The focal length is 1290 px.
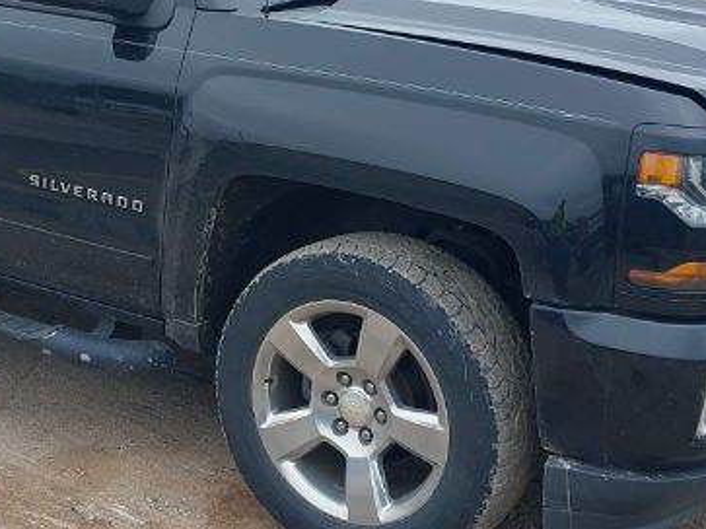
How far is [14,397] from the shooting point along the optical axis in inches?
179

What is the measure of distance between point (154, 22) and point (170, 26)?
0.15 feet

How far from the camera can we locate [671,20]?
3789 millimetres

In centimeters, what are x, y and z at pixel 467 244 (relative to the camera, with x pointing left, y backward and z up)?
(-30, -346, 6)

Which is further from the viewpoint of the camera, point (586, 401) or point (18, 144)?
point (18, 144)

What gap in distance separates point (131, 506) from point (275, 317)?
0.83 metres

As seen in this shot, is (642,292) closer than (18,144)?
Yes

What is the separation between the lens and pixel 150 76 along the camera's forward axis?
3.58m

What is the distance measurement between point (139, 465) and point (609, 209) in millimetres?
1836

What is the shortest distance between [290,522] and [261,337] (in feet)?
1.72

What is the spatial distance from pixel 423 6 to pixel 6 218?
1.44 meters

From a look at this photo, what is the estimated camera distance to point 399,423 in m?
3.35

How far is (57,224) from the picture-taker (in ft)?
12.6

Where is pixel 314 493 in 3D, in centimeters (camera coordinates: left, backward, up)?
(11, -356, -62)

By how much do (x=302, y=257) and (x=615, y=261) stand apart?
827 millimetres

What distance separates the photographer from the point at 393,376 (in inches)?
135

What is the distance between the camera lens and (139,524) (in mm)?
3732

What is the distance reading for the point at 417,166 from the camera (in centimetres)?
317

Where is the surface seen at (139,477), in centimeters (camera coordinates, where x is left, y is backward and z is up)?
(67, -402, -66)

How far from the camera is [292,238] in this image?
12.4 ft
